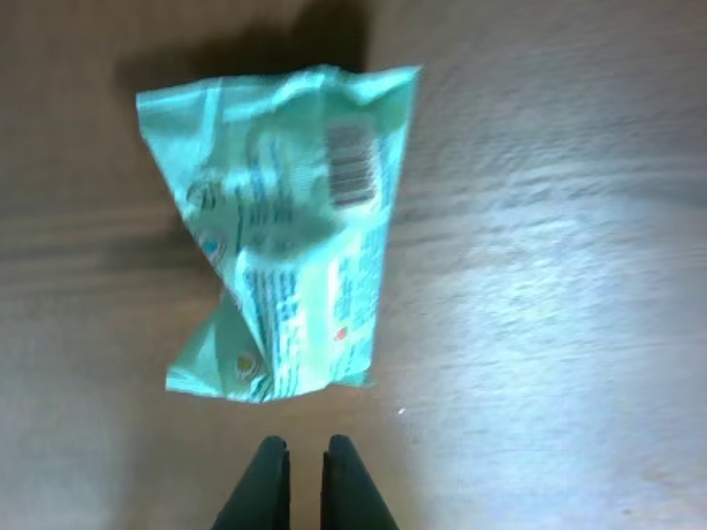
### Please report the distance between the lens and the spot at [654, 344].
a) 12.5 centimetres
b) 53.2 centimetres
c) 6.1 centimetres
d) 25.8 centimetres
d

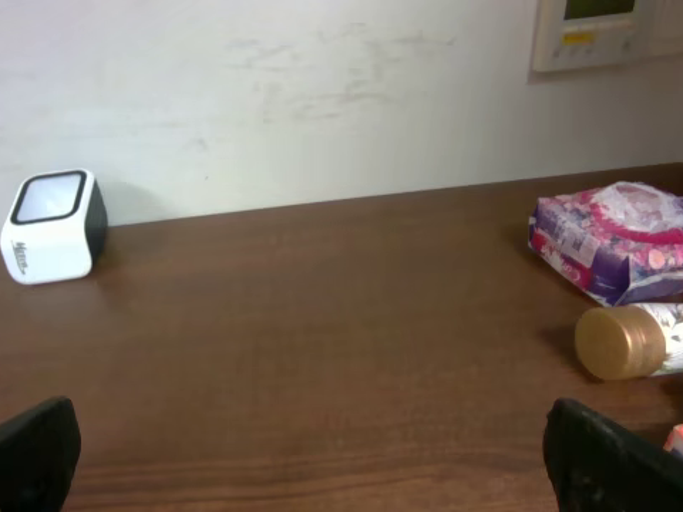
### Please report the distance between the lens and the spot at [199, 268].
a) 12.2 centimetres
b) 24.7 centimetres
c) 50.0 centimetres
c

